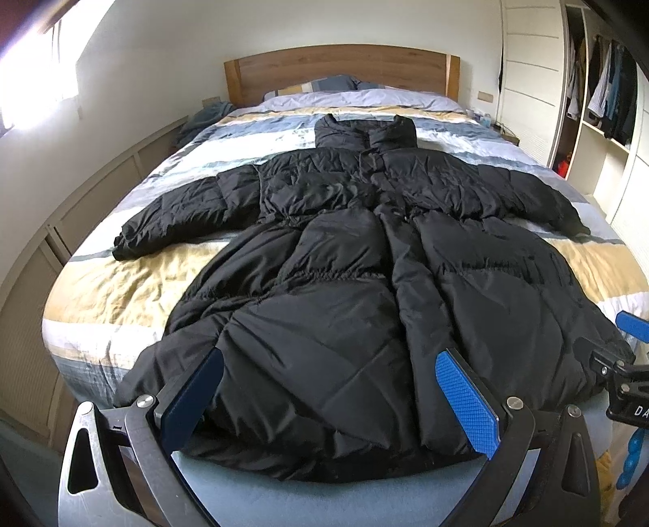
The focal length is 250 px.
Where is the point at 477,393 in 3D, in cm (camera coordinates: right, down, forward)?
(5.2, 4.2, 6.9)

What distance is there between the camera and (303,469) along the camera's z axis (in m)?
0.127

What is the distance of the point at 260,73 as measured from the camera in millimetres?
1429

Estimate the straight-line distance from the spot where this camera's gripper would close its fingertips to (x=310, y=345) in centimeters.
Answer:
5.3

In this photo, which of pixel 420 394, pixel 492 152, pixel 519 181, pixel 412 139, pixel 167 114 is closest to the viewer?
pixel 420 394

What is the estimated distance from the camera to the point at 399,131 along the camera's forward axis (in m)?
0.601

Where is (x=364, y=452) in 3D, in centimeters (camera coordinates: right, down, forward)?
(2.2, 10.7, 12.1)

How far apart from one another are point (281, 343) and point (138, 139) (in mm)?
1843

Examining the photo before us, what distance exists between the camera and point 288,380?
158 millimetres

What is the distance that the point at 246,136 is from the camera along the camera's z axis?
0.920 metres

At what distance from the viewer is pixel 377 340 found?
17.6cm

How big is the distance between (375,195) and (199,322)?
32.8cm

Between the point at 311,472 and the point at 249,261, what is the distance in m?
0.234

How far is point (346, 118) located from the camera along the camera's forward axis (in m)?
1.051

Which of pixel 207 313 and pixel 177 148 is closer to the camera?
pixel 207 313

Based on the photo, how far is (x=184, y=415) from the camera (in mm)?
66

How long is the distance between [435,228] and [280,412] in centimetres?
27.9

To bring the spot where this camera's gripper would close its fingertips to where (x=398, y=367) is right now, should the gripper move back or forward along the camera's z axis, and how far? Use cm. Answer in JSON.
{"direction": "forward", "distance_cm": 3.0}

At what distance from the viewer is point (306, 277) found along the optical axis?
0.262 meters

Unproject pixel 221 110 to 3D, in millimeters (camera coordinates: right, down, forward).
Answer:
(-809, -1245, 1462)

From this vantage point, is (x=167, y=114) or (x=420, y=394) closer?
(x=420, y=394)

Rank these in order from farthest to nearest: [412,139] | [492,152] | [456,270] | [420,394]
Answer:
1. [492,152]
2. [412,139]
3. [456,270]
4. [420,394]

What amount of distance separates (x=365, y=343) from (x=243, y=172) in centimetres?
47.7

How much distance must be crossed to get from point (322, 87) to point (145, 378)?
6.416 feet

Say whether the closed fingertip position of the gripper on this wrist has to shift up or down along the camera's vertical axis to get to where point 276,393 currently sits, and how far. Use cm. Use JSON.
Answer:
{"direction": "down", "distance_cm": 4.3}

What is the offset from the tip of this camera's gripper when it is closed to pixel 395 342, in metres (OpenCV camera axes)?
(0.050, 0.016, 0.046)
